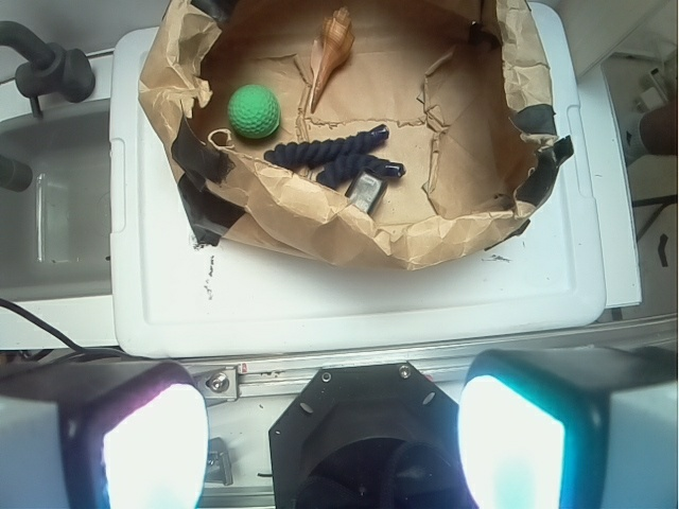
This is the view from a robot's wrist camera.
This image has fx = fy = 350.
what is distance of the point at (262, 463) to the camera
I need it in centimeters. 28.3cm
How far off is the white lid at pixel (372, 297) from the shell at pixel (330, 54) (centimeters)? 19.9cm
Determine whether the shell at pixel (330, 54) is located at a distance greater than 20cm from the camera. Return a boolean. true
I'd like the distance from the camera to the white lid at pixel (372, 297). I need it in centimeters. 28.2cm
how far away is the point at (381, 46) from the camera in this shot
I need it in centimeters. 29.4cm
